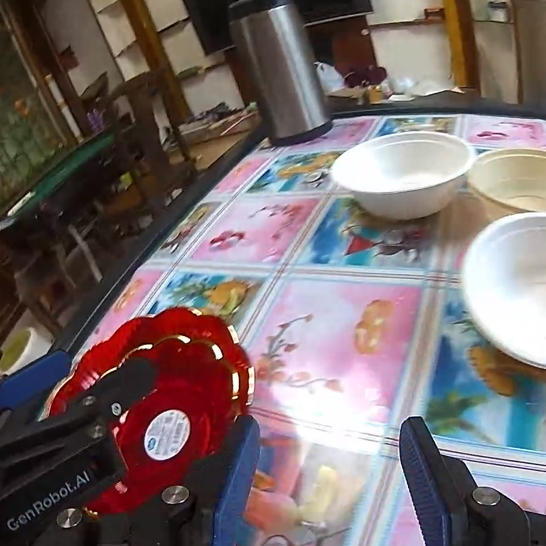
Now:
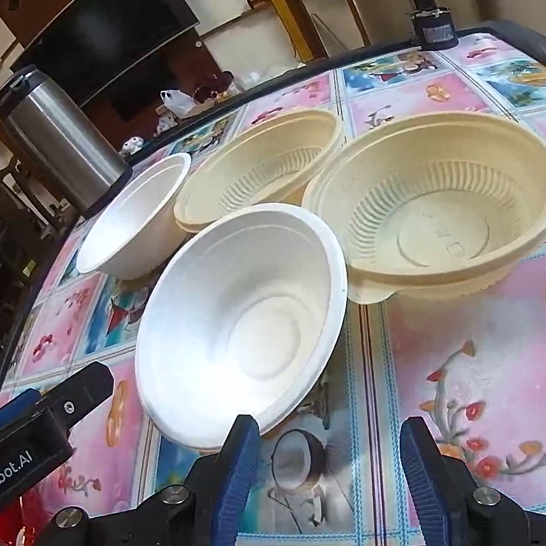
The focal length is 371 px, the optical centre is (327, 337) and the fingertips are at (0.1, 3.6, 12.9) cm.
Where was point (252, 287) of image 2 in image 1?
[543, 271]
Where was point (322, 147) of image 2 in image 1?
out of view
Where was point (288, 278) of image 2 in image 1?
out of view
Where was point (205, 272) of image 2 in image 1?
[513, 243]
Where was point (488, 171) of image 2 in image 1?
out of view
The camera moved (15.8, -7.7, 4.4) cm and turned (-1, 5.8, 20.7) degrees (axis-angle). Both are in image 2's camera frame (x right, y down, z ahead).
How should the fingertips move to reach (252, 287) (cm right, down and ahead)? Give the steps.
Same point in image 1: (543, 271)
Lens distortion: too large to triangulate
Depth: about 22.3 cm
Right of the camera = (x - centre x) * depth / focal length = (252 - 327) * 22.3 / 371 = -4.5 cm
Down from the camera = (y - centre y) * depth / focal length = (287 - 337) * 22.3 / 371 = -3.0 cm
From the fingertips = (right, down, depth) - fingertips = (-4.5, -3.0, 22.3) - (0.1, 3.6, 12.9) = (-4.6, -6.6, 9.4) cm
Between the fingers? no
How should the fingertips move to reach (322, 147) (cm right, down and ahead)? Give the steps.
Same point in image 1: out of view, so can't triangulate
Depth: about 28.3 cm
Right of the camera: about -0.5 cm
Down from the camera: about -16.0 cm
From the fingertips = (right, down, depth) - fingertips = (-0.5, -16.0, 28.3) - (0.1, 3.6, 12.9) = (-0.6, -19.6, 15.4) cm
Between the fingers? no
